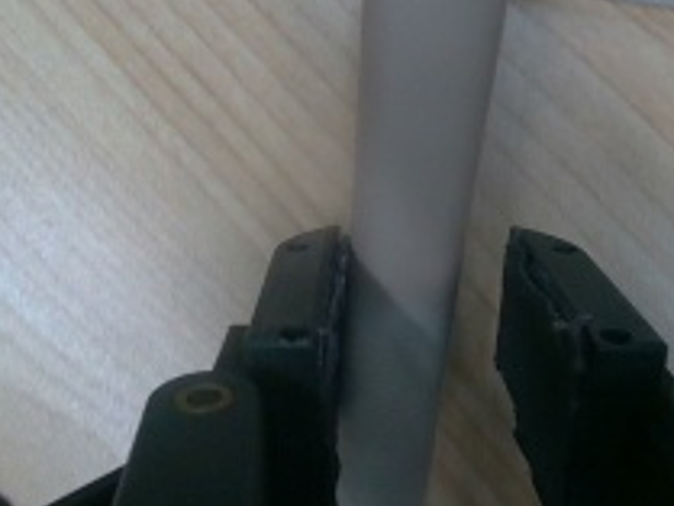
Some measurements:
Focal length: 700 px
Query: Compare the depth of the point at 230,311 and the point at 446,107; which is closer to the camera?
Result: point at 446,107
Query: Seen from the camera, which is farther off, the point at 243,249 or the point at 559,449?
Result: point at 243,249
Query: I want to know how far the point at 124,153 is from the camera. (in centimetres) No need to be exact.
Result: 12
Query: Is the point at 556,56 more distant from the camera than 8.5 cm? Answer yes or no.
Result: yes
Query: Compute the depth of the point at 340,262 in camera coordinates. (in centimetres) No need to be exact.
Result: 9
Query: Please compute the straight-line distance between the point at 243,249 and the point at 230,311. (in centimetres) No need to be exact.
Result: 1
